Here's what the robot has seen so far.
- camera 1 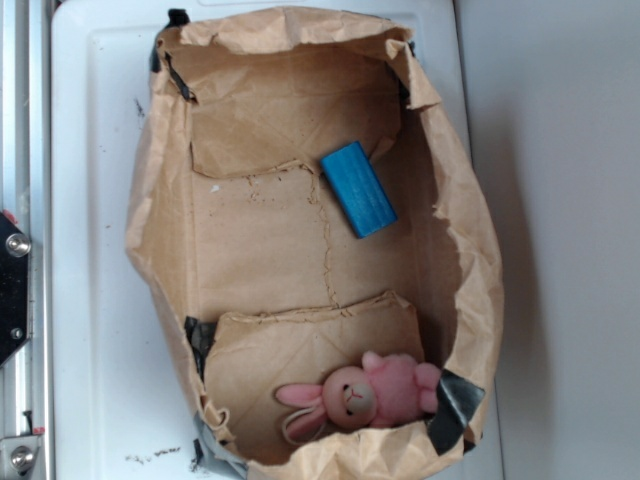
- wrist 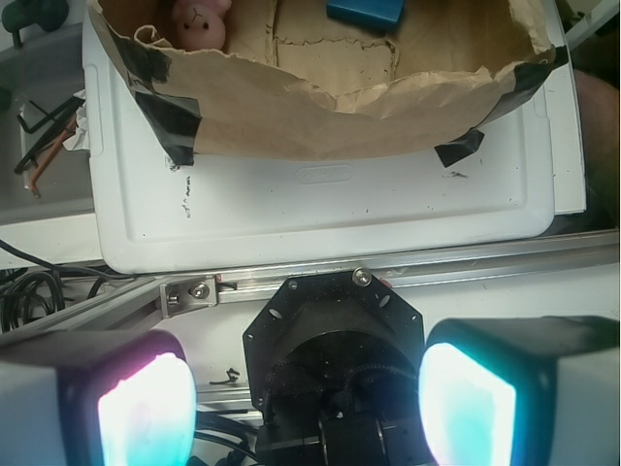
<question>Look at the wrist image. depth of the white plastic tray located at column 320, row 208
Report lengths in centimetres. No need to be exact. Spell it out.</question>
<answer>Twenty-eight centimetres.</answer>
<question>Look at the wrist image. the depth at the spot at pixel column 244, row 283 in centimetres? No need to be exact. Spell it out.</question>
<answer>Twenty-nine centimetres.</answer>
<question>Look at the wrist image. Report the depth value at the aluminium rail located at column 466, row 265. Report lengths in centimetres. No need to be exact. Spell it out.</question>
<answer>Twenty-nine centimetres.</answer>
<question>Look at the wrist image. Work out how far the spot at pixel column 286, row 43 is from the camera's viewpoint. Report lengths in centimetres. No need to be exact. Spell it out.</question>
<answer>Twenty-eight centimetres.</answer>
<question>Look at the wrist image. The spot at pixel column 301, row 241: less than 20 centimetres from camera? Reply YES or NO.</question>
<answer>NO.</answer>
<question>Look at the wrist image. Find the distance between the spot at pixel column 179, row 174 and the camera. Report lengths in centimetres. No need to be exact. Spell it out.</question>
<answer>Twenty-eight centimetres.</answer>
